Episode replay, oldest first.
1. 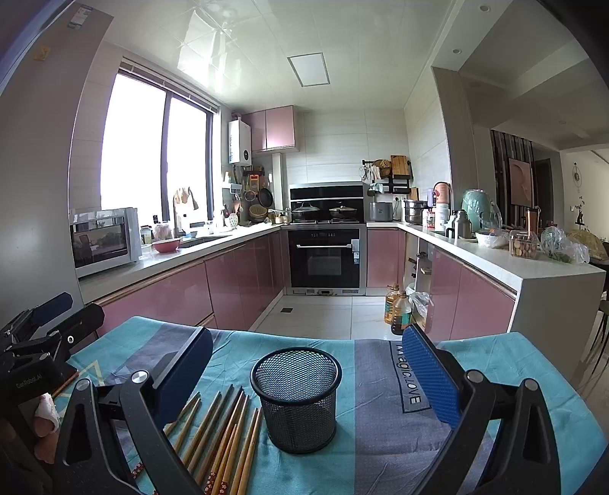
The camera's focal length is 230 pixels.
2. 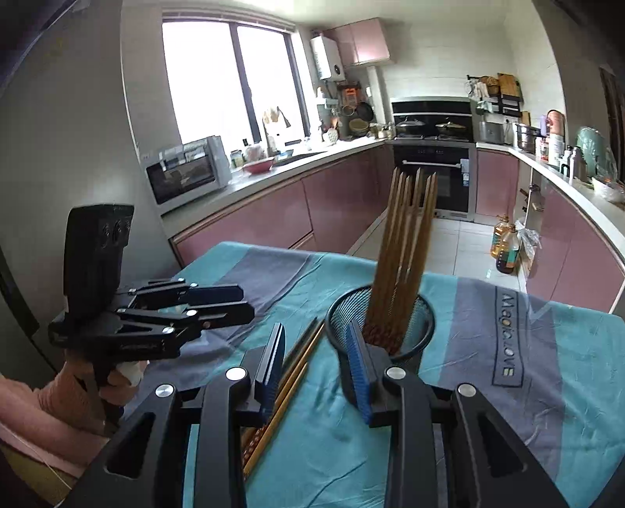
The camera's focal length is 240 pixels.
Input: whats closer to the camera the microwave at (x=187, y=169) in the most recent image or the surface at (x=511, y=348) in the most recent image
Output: the surface at (x=511, y=348) in the most recent image
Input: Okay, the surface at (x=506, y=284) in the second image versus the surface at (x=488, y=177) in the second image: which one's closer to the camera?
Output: the surface at (x=506, y=284) in the second image
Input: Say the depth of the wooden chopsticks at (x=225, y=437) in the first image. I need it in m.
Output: 0.21 m
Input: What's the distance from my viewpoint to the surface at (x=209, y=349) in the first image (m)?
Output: 0.10 m
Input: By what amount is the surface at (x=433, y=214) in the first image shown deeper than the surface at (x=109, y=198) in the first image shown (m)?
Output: 0.57 m
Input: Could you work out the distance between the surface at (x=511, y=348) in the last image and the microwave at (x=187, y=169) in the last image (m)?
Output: 1.09 m
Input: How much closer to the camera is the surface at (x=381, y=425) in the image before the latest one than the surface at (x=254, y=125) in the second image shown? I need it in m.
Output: 1.38 m
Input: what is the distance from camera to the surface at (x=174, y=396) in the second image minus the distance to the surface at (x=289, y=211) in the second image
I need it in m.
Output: -1.06 m
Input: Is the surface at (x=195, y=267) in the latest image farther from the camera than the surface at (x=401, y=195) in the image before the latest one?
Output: no
